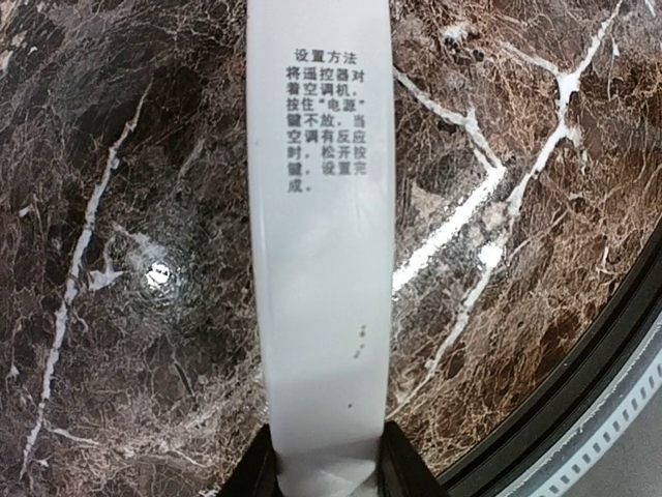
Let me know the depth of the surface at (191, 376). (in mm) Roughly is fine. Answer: 148 millimetres
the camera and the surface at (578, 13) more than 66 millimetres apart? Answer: Yes
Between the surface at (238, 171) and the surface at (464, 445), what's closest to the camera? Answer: The surface at (238, 171)
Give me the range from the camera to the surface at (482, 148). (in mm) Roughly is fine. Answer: 140 millimetres
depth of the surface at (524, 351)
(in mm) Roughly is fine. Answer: 159 millimetres
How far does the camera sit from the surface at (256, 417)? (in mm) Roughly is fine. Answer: 154 millimetres
